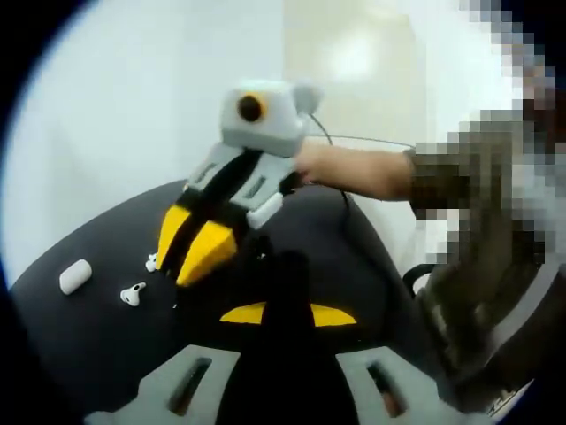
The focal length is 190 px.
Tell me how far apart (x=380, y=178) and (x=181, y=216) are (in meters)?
0.233

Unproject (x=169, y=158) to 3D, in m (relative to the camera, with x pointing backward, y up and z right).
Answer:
(-0.688, 0.268, -0.543)

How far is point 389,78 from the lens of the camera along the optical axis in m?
0.501

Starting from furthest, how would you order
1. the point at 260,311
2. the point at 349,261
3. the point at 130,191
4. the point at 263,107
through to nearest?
the point at 130,191 → the point at 349,261 → the point at 263,107 → the point at 260,311

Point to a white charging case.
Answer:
[75,276]

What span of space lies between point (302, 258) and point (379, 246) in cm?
9.4

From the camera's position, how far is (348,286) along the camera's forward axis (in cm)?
14.3

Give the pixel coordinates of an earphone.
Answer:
(133, 292)

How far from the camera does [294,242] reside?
0.712ft

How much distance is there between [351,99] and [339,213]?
0.532m

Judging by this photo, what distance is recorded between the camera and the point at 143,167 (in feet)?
1.785

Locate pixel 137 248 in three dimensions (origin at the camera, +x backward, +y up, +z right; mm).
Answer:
(-191, -41, -208)

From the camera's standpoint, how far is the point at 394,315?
108 millimetres

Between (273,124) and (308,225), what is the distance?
0.157 m

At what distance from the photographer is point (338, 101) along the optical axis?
22.78 inches

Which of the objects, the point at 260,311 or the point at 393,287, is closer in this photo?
the point at 260,311

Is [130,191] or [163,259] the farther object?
[130,191]

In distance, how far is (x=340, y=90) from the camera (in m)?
0.559

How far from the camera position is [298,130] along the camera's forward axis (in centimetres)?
14.0

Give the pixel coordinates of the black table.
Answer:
[80,328]
